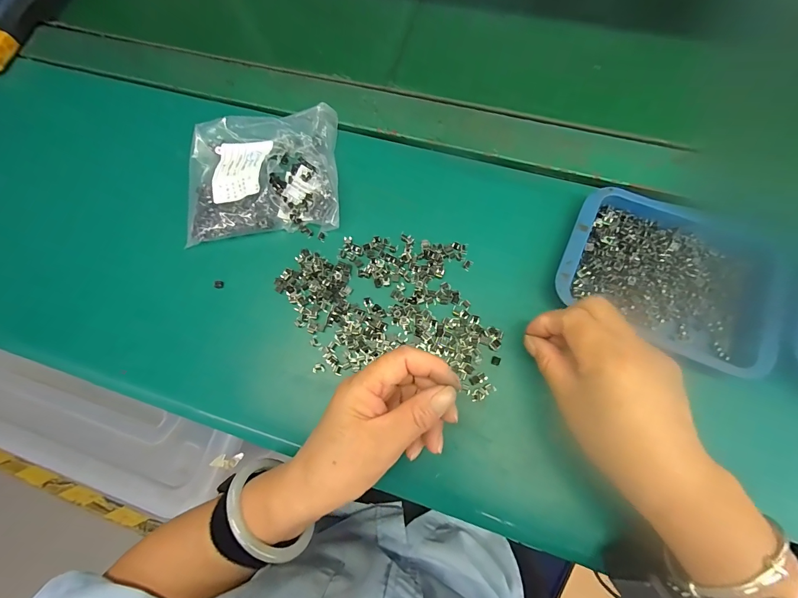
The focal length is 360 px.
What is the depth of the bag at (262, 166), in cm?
33.1
